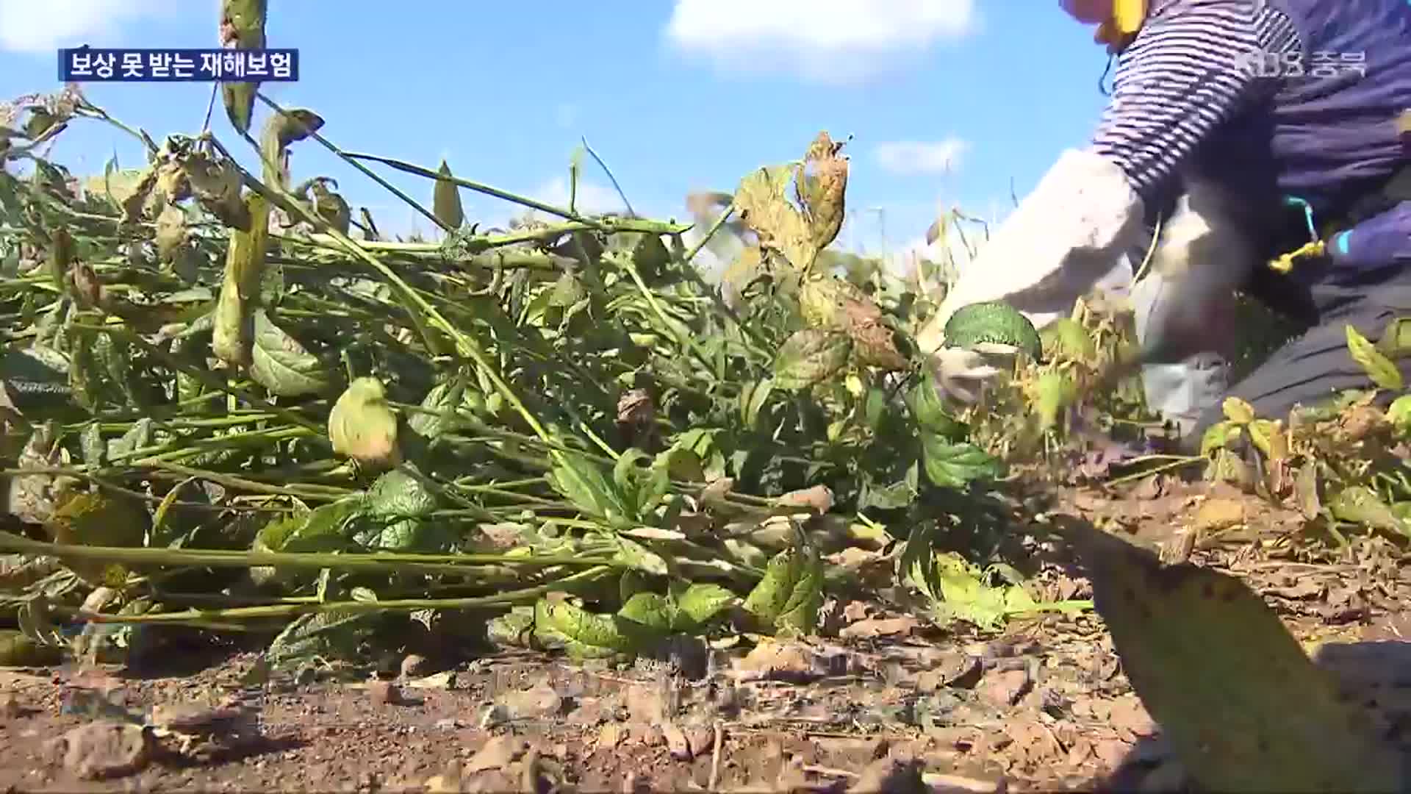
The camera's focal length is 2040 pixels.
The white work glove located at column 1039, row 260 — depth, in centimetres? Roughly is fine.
Roughly 177 centimetres from the viewpoint.
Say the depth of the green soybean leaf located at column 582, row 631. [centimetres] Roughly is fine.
Roughly 115 centimetres.
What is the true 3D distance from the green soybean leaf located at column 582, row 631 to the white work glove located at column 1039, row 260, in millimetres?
The distance is about 760 millimetres.
